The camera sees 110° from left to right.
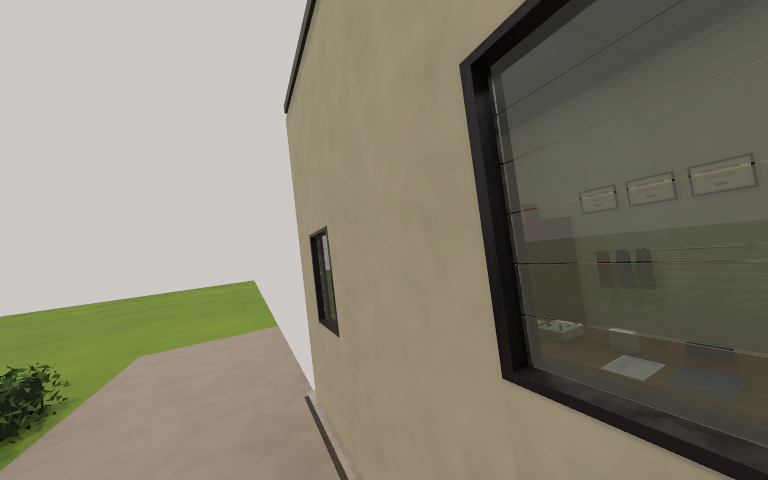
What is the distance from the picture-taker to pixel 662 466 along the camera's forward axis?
467mm

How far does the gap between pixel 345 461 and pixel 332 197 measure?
2.103m

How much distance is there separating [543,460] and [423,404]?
0.543m

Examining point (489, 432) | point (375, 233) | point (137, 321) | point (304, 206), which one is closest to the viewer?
point (489, 432)

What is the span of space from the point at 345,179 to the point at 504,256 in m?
1.213

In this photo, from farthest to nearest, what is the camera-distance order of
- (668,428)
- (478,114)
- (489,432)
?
(489,432), (478,114), (668,428)

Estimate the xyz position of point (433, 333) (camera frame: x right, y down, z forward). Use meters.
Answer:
(0.187, 0.353, 1.029)

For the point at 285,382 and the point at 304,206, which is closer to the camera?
the point at 304,206

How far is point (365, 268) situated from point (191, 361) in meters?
5.554

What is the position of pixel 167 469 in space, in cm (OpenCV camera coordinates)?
(-187.2, 198.5, 235.8)

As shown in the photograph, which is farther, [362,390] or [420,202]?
[362,390]

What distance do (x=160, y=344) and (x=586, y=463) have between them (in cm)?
909.4

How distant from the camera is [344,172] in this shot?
5.675 ft

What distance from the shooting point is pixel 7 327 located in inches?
600.43

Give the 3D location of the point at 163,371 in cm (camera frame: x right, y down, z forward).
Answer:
(-392.5, 234.1, 485.2)

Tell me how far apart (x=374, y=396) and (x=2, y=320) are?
34.611m

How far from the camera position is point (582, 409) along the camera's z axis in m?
0.572

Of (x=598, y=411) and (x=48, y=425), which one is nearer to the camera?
(x=598, y=411)

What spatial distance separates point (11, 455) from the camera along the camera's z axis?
2879 millimetres

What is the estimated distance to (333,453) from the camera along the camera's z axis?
2.299 m

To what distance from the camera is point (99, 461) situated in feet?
8.457

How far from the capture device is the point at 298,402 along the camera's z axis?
3210mm

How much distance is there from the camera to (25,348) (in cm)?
858.6
